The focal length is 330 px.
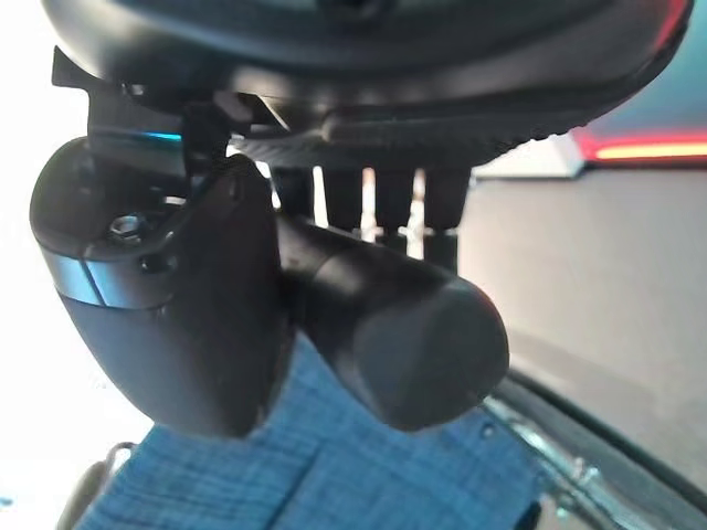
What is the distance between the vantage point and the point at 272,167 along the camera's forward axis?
100mm

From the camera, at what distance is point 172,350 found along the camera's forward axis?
0.06 metres

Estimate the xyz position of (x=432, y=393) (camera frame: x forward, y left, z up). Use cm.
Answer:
(6.8, -1.7, -2.4)

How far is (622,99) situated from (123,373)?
11.1 cm

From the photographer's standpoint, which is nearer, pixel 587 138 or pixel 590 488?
pixel 590 488

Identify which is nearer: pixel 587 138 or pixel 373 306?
pixel 373 306

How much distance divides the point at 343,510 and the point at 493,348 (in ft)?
0.52

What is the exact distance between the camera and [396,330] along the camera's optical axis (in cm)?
6.3

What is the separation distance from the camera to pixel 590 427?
10.23 inches

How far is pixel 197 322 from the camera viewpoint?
0.06 metres

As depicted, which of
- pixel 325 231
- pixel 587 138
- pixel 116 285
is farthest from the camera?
pixel 587 138

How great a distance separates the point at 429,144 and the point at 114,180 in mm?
59

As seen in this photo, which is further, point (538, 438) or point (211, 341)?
point (538, 438)

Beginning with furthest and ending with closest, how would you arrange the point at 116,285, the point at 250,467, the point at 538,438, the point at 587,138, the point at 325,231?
the point at 587,138 → the point at 538,438 → the point at 250,467 → the point at 325,231 → the point at 116,285

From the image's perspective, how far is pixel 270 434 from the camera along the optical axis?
159 mm

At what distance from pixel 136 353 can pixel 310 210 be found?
7.1cm

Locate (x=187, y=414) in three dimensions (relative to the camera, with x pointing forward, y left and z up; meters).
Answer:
(0.073, 0.036, -0.031)

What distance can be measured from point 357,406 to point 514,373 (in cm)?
17.1

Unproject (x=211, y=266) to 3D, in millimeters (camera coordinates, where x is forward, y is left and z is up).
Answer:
(62, 26, 2)

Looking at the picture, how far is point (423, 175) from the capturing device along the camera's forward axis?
0.333 feet

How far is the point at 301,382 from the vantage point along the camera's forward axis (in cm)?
16.6

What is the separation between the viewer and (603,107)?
0.199ft
